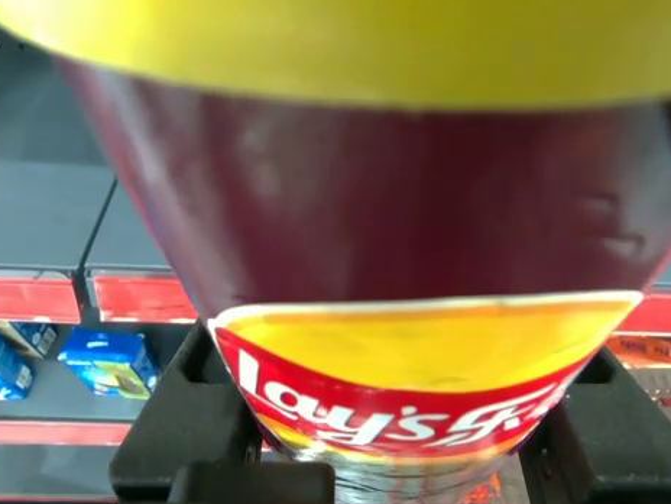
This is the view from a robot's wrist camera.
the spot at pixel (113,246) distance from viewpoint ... 15 inches
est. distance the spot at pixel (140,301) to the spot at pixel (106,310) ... 1 inch
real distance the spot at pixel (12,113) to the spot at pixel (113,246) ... 9 inches
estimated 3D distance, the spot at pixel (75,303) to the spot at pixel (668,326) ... 19 inches
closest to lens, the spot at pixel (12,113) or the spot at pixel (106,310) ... the spot at pixel (106,310)
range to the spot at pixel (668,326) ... 15 inches
